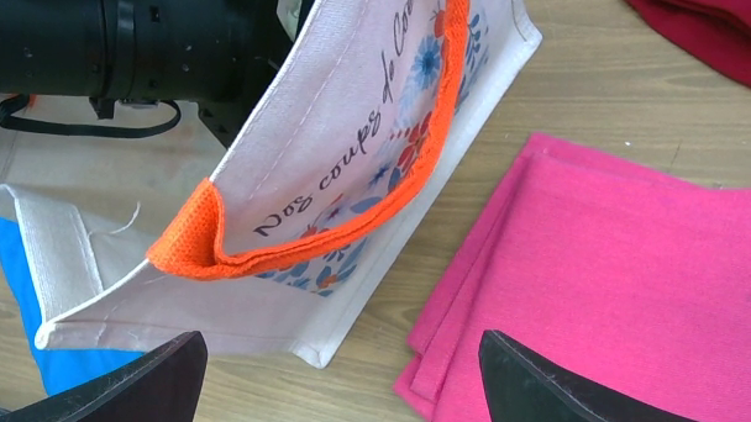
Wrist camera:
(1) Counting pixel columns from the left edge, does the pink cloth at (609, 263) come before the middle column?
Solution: no
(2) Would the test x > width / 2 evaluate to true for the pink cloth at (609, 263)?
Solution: yes
